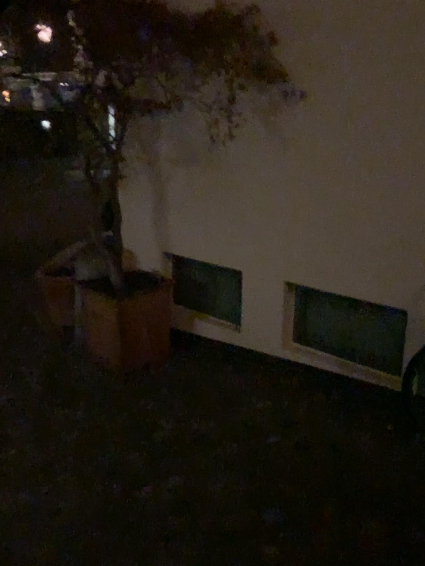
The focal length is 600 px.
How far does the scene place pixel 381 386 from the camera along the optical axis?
3376 mm

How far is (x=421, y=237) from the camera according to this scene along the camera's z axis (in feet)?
9.59

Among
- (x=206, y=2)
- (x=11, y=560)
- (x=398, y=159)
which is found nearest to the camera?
(x=11, y=560)

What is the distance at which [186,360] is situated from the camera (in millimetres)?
4125

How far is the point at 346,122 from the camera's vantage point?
3090 millimetres

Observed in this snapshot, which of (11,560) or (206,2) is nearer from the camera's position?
(11,560)

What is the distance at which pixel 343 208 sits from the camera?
3.21 meters

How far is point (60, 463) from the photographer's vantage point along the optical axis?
2819mm

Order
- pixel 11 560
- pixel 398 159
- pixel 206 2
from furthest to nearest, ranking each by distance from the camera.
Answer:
pixel 206 2
pixel 398 159
pixel 11 560

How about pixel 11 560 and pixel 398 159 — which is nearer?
pixel 11 560

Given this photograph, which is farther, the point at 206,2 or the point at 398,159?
the point at 206,2

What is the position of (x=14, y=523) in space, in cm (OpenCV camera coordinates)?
(-78, 95, 234)

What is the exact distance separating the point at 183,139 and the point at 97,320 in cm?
134

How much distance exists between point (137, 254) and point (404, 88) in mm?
2332

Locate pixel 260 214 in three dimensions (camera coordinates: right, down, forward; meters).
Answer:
(0.29, -0.42, 3.62)

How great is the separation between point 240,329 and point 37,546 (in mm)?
2071

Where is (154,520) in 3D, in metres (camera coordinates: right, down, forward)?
(-0.23, 0.93, 2.34)

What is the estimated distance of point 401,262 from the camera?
3.03 meters

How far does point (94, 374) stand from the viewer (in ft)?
13.1

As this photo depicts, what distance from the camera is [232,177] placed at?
12.3 feet

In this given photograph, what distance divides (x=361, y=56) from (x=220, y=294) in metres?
1.76

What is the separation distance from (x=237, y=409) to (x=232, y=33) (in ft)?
6.67

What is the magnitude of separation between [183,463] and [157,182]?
2.13 metres
